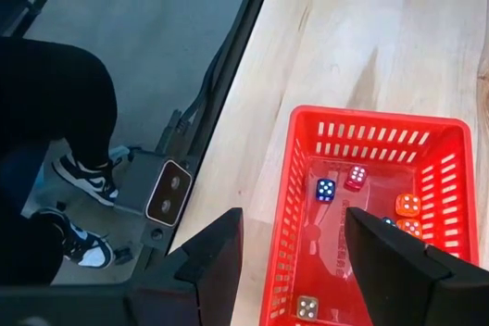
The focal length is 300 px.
If the dice located at (407, 200) were moved to the other side of the blue die located at (326, 184), which way would it travel in the picture, right or left? Answer: left
Which direction, left or right as seen in the image, should the blue die located at (326, 184) be nudged to get it closer to the dice located at (407, 200)? Answer: right
